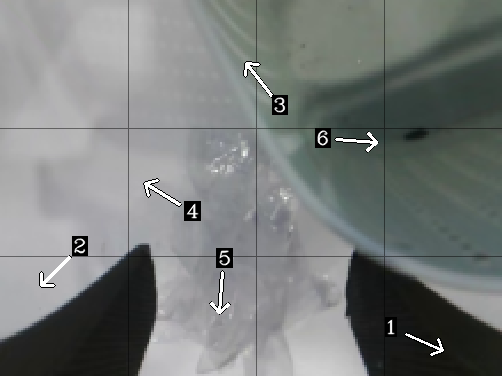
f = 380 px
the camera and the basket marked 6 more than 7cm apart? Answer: Yep.
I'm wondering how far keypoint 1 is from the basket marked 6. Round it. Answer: 9cm.
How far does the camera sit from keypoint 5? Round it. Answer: 15cm.
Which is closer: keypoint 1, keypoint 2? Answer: Keypoint 1.
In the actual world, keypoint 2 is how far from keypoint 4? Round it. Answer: 6cm.
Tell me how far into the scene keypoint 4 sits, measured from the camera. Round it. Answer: 15cm.
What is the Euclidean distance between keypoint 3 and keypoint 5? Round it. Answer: 10cm.
